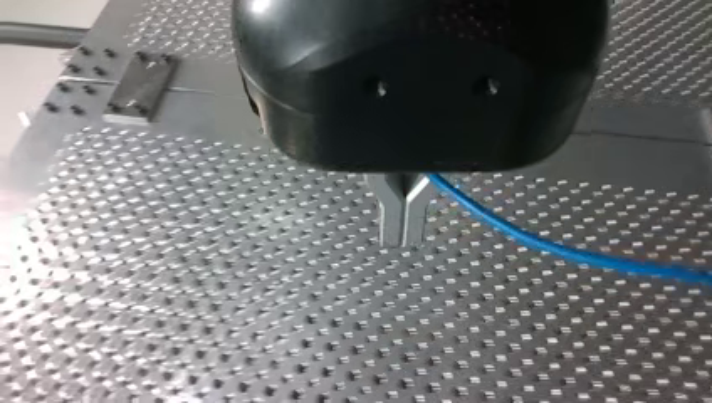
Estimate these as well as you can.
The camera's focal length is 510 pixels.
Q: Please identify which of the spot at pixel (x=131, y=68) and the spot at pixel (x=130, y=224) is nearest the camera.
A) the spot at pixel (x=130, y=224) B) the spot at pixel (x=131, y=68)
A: A
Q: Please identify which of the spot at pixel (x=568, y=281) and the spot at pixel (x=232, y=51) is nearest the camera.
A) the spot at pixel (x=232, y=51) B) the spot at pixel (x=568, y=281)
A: B
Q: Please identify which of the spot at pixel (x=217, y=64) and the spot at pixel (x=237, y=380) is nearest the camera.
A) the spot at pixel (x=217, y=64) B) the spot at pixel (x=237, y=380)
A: B
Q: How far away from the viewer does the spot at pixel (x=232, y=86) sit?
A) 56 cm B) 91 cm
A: A
